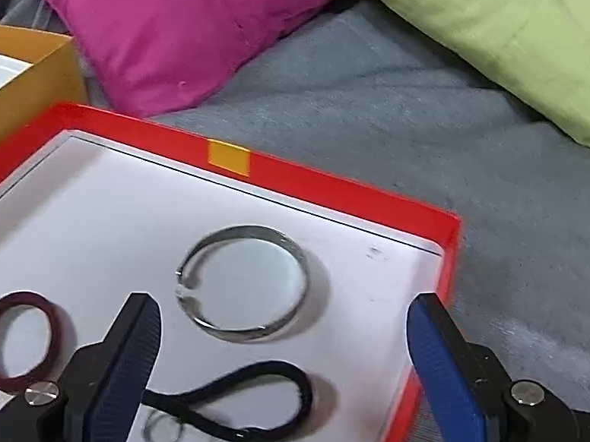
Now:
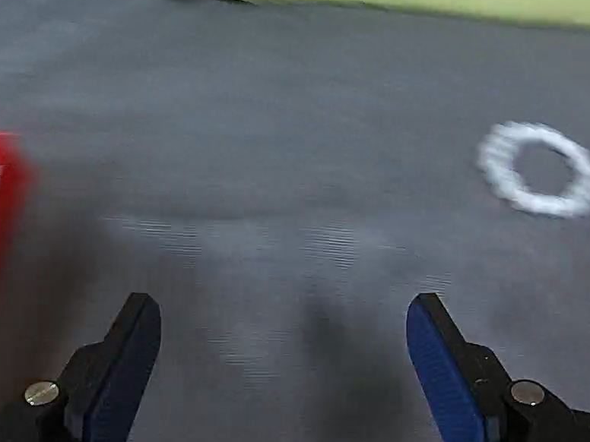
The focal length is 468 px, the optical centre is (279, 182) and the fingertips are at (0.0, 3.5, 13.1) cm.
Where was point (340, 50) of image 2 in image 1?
out of view
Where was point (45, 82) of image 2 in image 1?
[412, 150]
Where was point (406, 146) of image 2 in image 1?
out of view
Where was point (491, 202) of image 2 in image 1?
out of view
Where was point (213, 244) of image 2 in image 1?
[574, 366]
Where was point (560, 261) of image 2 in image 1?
out of view
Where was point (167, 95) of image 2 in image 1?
[538, 218]
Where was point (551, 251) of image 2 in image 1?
out of view
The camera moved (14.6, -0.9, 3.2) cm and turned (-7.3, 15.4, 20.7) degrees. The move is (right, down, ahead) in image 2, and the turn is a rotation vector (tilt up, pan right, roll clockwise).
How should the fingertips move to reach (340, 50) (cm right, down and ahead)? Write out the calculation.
In image 1: out of view, so can't triangulate
Estimated depth ≈ 29.2 cm
Right of the camera ≈ 3.9 cm
Down from the camera ≈ -8.5 cm
Offset = (right, down, depth) − fingertips = (3.9, -8.5, 29.2) − (0.0, 3.5, 13.1) = (3.9, -12.0, 16.1) cm
If I closed now, would that point be between the fingertips? no
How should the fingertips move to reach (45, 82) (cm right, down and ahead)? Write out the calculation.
In image 1: (412, 150)
Lens distortion: too large to triangulate
Estimated depth ≈ 27.7 cm
Right of the camera ≈ -15.5 cm
Down from the camera ≈ -6.6 cm
Offset = (right, down, depth) − fingertips = (-15.5, -6.6, 27.7) − (0.0, 3.5, 13.1) = (-15.5, -10.1, 14.6) cm
If I closed now, would that point be between the fingertips? no
